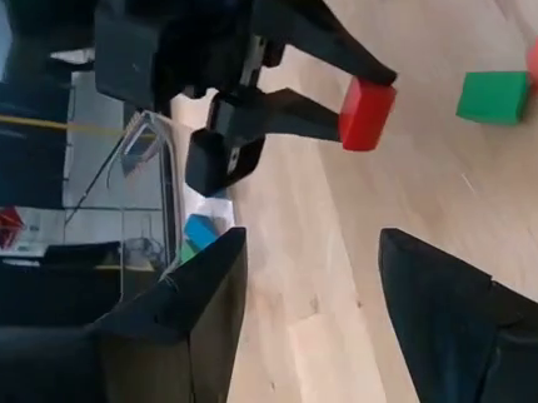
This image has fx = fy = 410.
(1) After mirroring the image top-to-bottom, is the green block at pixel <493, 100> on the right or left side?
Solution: right
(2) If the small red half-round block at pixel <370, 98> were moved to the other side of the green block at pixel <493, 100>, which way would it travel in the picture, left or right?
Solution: right
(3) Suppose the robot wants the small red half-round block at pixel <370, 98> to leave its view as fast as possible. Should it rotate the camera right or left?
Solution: left
